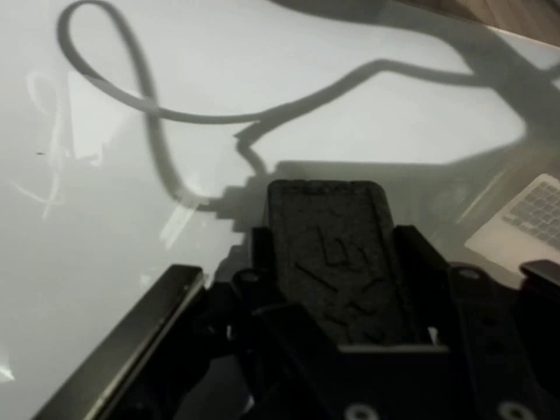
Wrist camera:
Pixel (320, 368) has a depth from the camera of 81 mm.
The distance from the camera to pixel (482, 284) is 123 mm.
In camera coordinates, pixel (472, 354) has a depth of 88 mm.
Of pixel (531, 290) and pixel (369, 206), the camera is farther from pixel (369, 206).
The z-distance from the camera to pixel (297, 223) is 163 mm.
